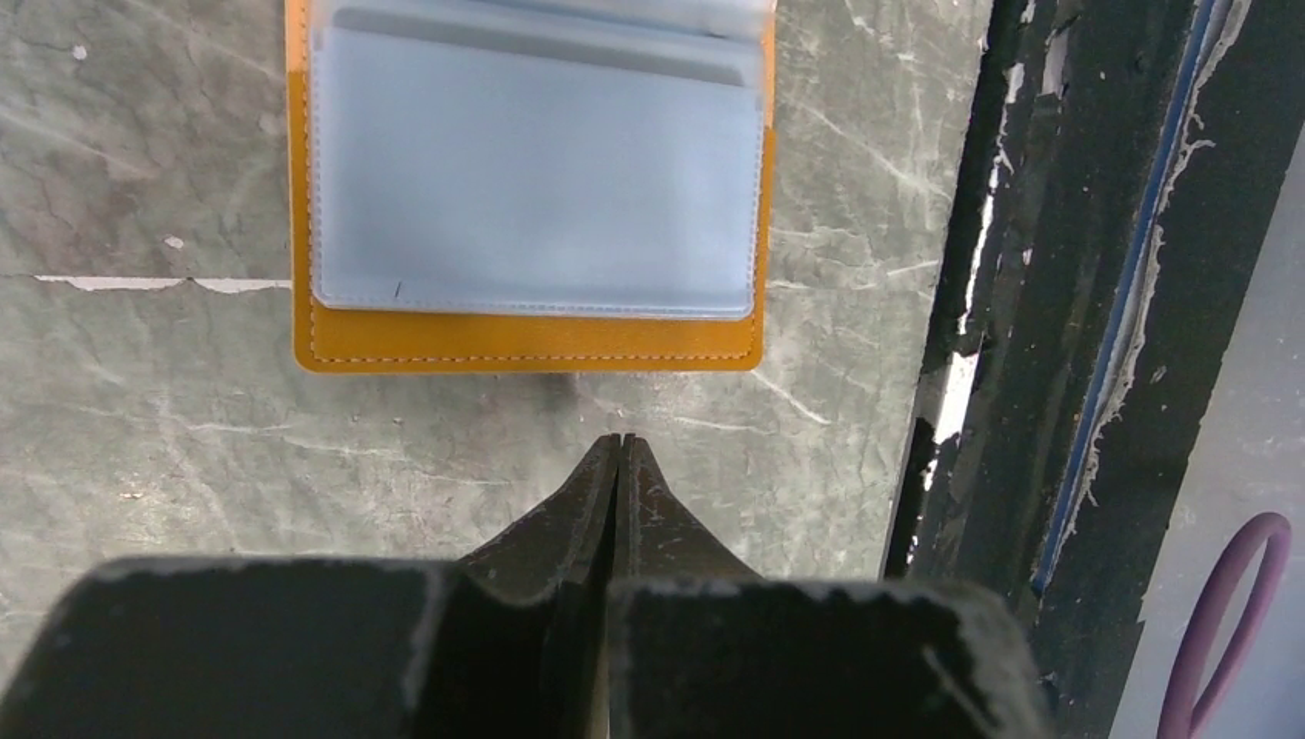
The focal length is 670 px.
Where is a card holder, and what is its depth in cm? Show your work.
Location: (536, 137)
Endpoints: (313, 153), (760, 164)
Span in pixels = √((760 − 313)² + (164 − 153)²) = 447 px
True span ≈ 9.3 cm
Depth = focal length × true span / span in pixels = 670 × 9.3 / 447 = 13.9 cm
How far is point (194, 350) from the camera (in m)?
0.14
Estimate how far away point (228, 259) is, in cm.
14.1
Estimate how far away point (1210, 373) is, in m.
0.24
